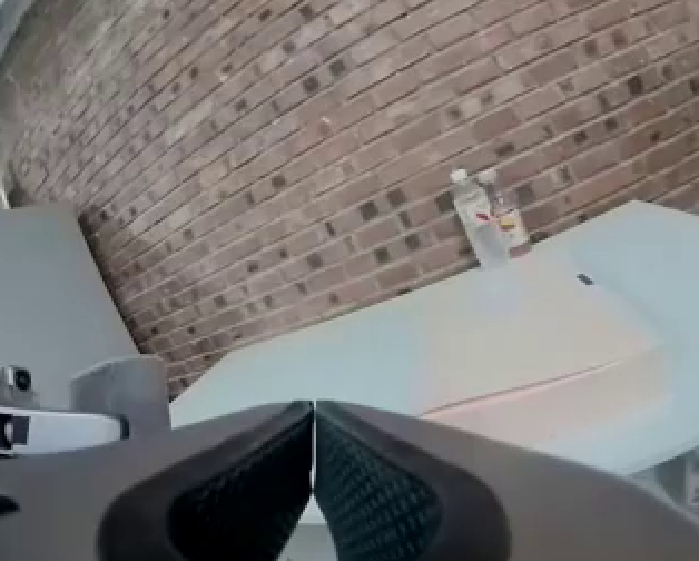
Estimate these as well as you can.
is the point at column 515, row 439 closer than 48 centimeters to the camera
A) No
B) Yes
B
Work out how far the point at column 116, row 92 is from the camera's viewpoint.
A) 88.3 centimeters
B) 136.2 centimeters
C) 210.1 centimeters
A
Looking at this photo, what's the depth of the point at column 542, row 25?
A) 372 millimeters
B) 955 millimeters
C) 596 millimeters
C
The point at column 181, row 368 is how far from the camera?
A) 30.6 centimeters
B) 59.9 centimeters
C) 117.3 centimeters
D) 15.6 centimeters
C
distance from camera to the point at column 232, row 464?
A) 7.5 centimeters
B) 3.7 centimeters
A
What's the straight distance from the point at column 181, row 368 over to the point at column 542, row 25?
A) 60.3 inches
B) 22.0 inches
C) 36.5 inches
A
